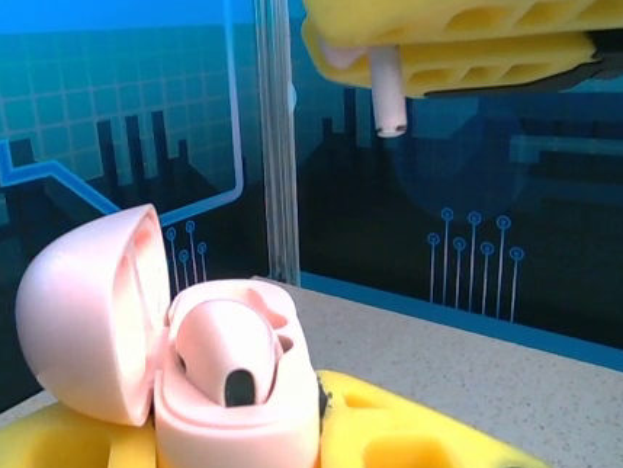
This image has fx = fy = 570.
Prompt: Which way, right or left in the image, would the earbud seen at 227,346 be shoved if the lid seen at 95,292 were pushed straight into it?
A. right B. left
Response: A. right

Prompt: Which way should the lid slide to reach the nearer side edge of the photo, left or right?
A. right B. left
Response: B. left

